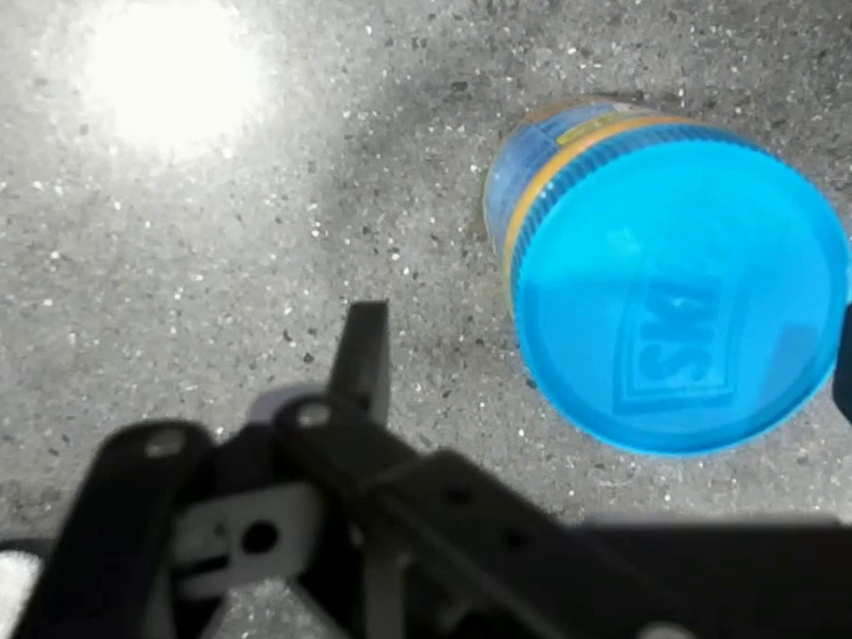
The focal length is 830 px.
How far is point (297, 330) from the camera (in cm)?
31.6
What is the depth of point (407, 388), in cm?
32.4
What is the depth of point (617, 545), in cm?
9.1
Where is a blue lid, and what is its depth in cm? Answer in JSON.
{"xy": [682, 272], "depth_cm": 17.2}
